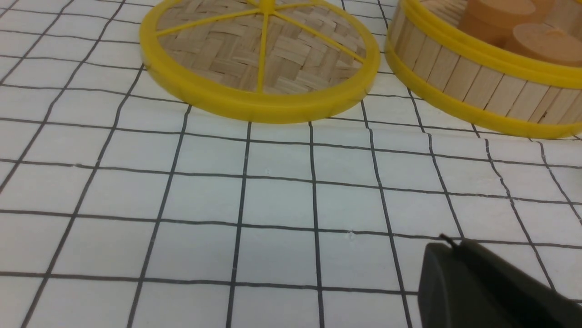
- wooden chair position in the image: Wooden chair not visible
- sensor-to-surface at x=486, y=102 distance: 35.3 cm
- the surface at x=415, y=115 to the surface at x=409, y=304 straight line: 18.7 cm
- basket pixel: x=477, y=86
